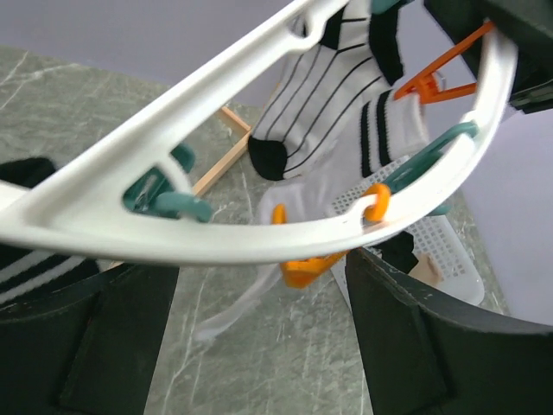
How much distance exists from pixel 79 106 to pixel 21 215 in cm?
54.7

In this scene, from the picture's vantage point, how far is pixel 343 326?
0.556 m

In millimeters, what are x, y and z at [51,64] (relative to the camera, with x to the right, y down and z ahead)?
(-355, -230, 530)

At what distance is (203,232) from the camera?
83 millimetres

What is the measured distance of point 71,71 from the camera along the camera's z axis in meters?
0.541

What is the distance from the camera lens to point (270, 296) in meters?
0.521

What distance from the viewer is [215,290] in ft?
1.598

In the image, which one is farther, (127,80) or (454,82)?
(454,82)

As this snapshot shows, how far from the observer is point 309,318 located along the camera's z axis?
0.535 meters

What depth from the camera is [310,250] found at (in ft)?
0.317

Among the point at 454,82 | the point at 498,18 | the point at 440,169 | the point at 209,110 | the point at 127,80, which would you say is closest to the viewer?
the point at 209,110

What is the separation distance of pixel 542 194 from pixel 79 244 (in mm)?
954

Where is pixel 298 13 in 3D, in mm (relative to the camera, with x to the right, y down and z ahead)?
(7, -59, 100)

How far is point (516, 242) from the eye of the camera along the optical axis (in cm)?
80.2

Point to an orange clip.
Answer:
(314,268)

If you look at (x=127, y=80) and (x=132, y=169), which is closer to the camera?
(x=132, y=169)

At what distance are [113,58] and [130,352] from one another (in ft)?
1.937

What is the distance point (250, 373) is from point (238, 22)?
1.736ft
